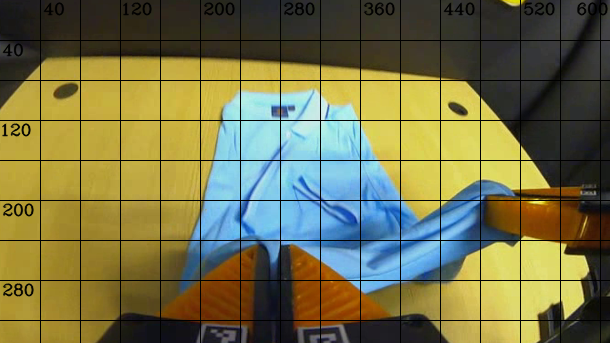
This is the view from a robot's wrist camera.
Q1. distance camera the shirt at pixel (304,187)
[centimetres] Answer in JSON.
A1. {"result_cm": 37}

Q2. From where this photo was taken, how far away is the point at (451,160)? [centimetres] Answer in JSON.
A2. {"result_cm": 47}

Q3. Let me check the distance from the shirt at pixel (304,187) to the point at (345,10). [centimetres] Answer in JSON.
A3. {"result_cm": 36}

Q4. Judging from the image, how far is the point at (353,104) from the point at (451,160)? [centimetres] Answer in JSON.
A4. {"result_cm": 22}

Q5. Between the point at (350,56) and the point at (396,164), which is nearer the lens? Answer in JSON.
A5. {"result": "point at (396,164)"}

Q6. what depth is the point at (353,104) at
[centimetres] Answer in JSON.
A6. {"result_cm": 52}

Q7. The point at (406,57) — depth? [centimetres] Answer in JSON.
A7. {"result_cm": 57}

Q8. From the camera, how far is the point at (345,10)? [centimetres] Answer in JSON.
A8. {"result_cm": 44}

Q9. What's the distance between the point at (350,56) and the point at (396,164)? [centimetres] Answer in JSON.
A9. {"result_cm": 29}

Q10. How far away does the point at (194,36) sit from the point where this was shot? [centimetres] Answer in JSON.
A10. {"result_cm": 45}

